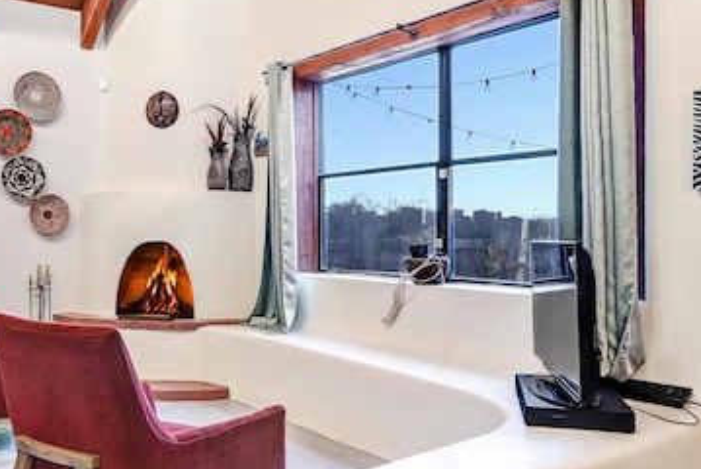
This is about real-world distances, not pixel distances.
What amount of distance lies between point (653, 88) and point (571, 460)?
5.53ft

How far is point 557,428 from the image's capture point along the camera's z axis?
2.40 meters

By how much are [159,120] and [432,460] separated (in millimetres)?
3918

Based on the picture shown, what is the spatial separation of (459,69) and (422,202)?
0.82 meters

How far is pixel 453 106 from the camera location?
3.98m

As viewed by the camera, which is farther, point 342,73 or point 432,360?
point 342,73

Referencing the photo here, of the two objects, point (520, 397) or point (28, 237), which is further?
point (28, 237)

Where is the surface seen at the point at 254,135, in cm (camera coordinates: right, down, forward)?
(-75, -76, 497)

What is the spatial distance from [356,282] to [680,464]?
2156 millimetres

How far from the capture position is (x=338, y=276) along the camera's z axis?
441 cm

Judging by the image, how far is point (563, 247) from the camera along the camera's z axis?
2552 mm

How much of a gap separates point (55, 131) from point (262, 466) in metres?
4.03

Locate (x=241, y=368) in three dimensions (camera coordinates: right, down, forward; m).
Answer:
(-0.76, 0.92, 4.39)

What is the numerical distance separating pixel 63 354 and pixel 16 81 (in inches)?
161

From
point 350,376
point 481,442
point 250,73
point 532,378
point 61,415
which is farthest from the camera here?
point 250,73

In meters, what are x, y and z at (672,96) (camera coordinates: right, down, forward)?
(1.31, -0.57, 2.91)

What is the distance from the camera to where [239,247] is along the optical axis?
16.3 ft

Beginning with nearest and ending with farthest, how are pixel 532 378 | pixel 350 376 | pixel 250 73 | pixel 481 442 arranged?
1. pixel 481 442
2. pixel 532 378
3. pixel 350 376
4. pixel 250 73

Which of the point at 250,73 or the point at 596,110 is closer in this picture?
the point at 596,110

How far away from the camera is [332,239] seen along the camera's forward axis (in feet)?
15.6

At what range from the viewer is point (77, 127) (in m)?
5.25

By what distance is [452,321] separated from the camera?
3.68m

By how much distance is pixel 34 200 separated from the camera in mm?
4979
